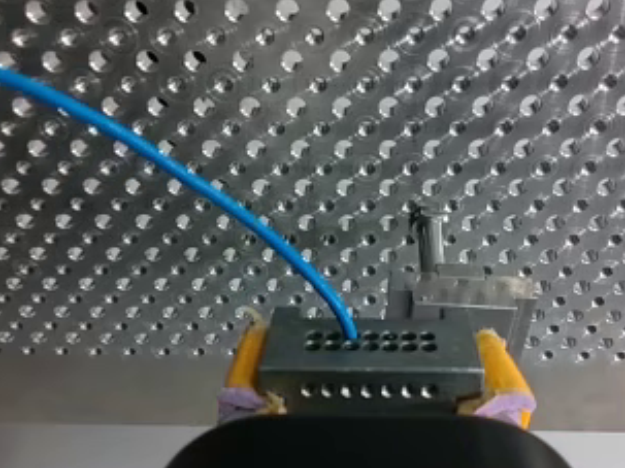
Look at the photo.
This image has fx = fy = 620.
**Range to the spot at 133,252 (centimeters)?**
Around 32.1 cm.

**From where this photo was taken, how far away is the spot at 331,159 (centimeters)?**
That's 28.9 cm.

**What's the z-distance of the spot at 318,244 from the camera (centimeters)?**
Depth: 31.7 cm.

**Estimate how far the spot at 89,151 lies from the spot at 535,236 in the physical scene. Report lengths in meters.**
Roughly 0.216 m in a straight line.

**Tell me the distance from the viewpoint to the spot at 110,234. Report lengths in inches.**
Around 12.4 in.

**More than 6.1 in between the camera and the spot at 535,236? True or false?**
True.

